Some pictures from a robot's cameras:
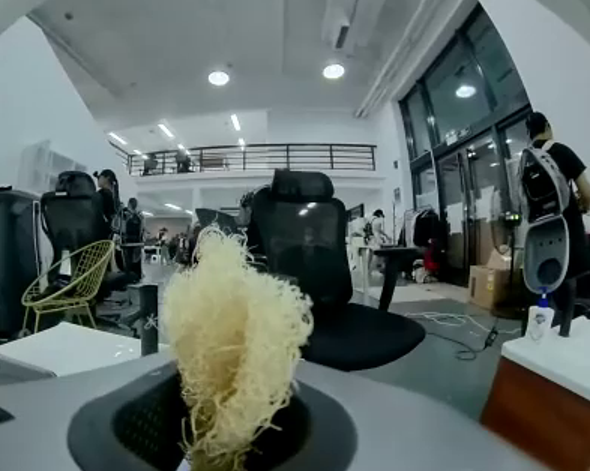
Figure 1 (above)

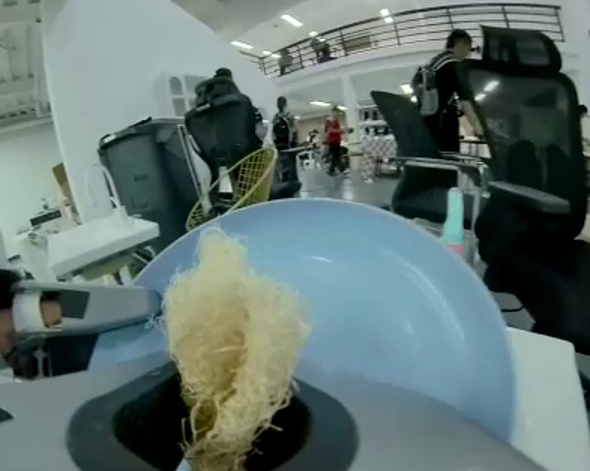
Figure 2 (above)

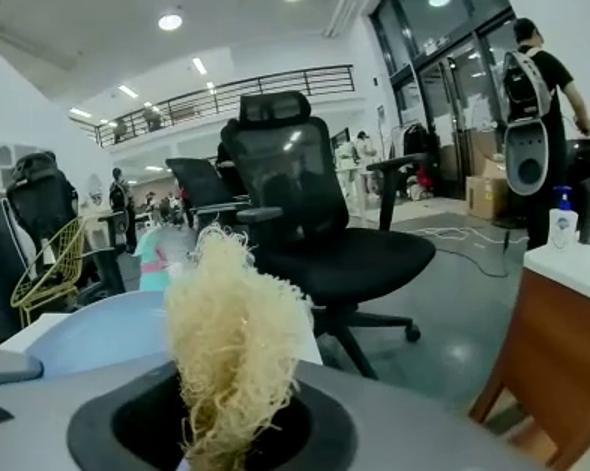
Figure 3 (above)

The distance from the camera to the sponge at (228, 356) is 2.7 inches.
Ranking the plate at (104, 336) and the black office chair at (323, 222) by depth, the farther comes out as the black office chair.
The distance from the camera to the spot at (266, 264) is 28.9 inches.
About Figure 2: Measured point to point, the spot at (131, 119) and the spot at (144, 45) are 40.2 inches apart.
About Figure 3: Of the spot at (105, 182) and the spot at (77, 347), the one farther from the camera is the spot at (105, 182).
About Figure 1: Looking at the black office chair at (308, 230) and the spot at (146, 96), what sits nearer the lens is the black office chair at (308, 230).
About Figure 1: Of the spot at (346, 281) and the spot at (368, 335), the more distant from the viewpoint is the spot at (346, 281).
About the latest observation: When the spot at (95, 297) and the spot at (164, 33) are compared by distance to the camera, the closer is the spot at (95, 297).
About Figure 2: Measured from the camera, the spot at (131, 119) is 72.2 inches away.
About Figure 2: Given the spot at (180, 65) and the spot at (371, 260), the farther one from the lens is the spot at (180, 65).
